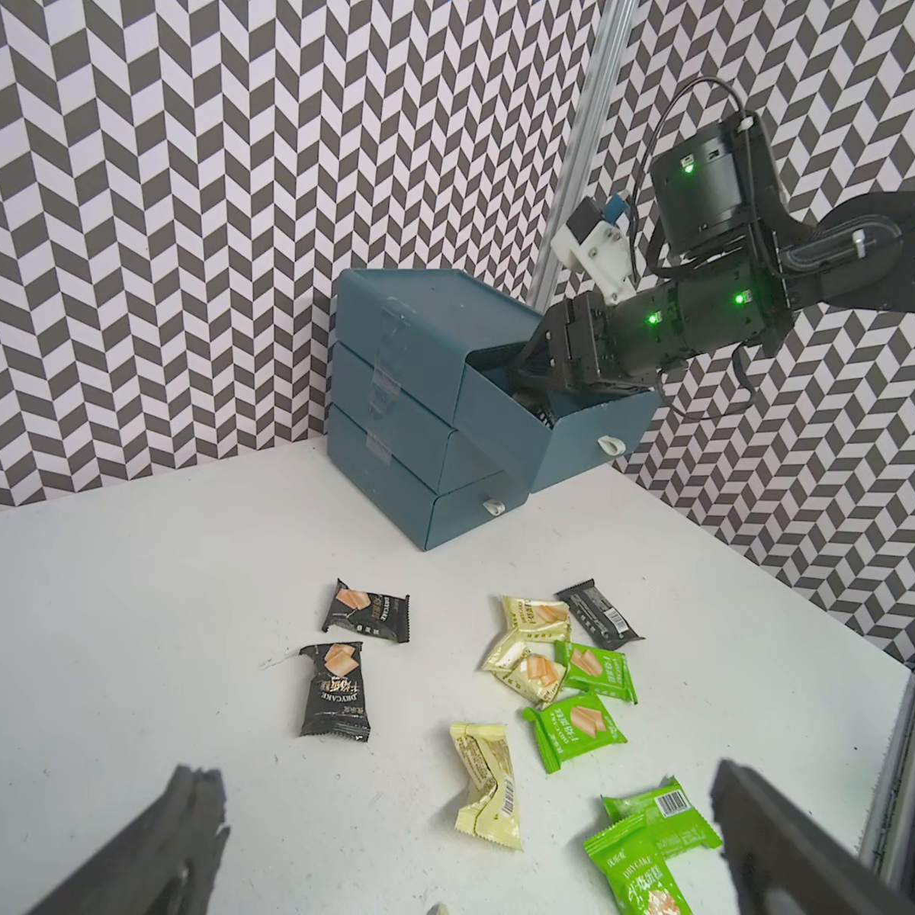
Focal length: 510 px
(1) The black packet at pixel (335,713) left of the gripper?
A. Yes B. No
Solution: A
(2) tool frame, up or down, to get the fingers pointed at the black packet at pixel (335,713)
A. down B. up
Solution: A
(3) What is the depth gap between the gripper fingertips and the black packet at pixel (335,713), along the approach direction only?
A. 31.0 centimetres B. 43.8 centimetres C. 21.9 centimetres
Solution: C
